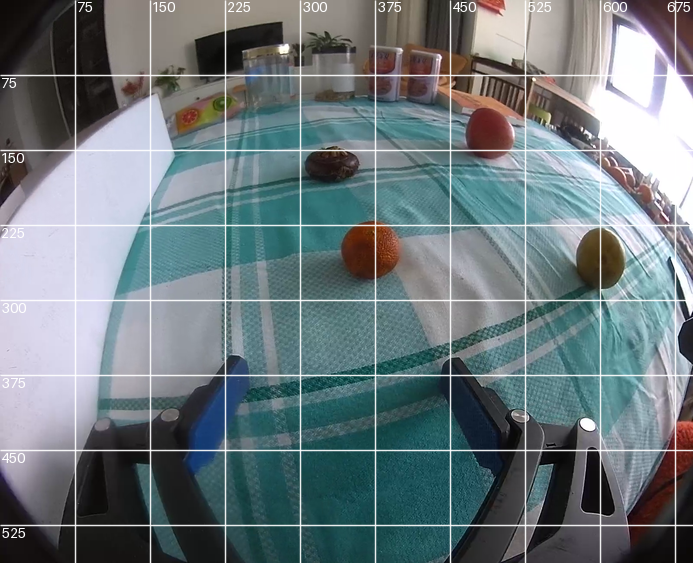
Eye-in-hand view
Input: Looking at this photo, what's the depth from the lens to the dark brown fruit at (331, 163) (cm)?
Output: 20.3 cm
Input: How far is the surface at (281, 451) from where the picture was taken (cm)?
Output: 9.3 cm
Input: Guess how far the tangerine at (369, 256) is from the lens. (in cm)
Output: 13.5 cm
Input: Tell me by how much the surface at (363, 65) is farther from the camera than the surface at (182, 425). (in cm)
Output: 33.5 cm
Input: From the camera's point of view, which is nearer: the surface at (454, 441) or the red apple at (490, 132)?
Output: The surface at (454, 441)
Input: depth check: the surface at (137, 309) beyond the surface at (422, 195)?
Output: No
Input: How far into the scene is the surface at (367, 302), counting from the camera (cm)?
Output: 13.9 cm
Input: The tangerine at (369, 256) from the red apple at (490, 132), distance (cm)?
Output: 24.6 cm
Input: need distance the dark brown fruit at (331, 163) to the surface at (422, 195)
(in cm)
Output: 7.8 cm
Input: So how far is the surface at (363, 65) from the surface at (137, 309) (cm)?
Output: 55.3 cm
